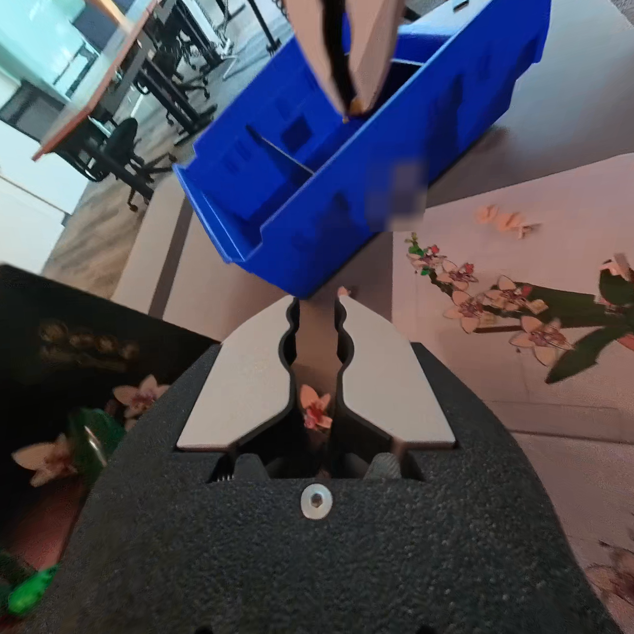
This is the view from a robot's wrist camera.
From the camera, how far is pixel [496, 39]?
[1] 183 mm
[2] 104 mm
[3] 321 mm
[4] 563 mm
1

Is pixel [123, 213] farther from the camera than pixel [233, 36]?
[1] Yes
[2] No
2

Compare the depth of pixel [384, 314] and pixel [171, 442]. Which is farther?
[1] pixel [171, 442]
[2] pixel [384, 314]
2

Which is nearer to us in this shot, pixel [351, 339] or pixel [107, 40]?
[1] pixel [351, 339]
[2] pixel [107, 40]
1

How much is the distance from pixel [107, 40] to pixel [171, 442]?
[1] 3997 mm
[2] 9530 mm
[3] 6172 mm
1

